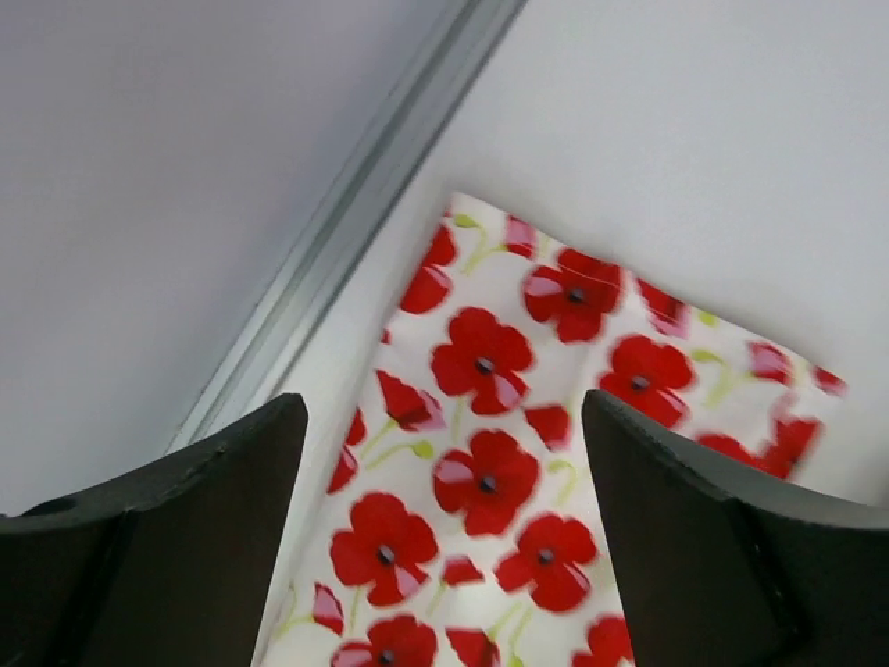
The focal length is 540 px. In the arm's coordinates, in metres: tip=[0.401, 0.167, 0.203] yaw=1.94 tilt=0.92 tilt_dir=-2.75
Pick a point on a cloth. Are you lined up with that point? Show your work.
Cloth: pixel (514, 487)
Where the gripper would land if lowered vertically: (455, 377)
Gap right in the image ≈ 0.034 m
Gap up in the image ≈ -0.065 m
Image right, in the arm's axes = (cos(yaw), sin(yaw)) = (cos(1.94), sin(1.94)) = (-0.361, 0.933)
Image up, in the arm's axes = (-sin(yaw), cos(yaw)) = (-0.933, -0.361)
Move = gap right × image right + gap up × image up = 0.034 × (-0.361, 0.933) + (-0.065) × (-0.933, -0.361) = (0.048, 0.055) m
Target = tip + move = (0.401, 0.167) + (0.048, 0.055) = (0.449, 0.222) m
Length of the move = √(0.048² + 0.055²) = 0.073 m
Lined up (within 0.02 m)? 0.073 ≥ 0.02, so no
